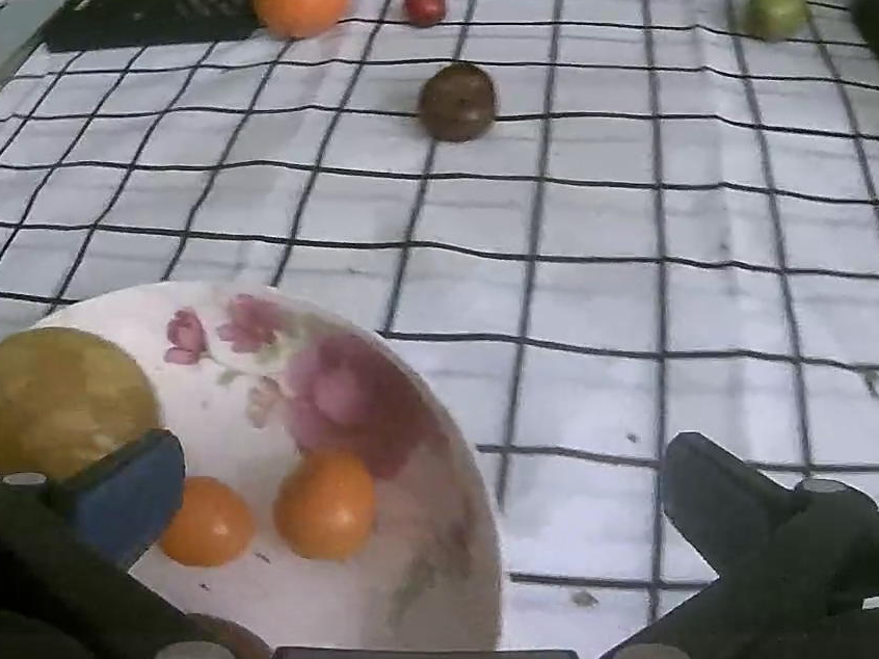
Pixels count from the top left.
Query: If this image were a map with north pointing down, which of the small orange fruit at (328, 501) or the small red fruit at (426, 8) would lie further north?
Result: the small orange fruit
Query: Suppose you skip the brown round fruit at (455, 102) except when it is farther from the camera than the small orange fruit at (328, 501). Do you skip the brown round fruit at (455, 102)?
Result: no
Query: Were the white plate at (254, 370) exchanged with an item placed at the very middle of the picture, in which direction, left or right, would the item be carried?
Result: left
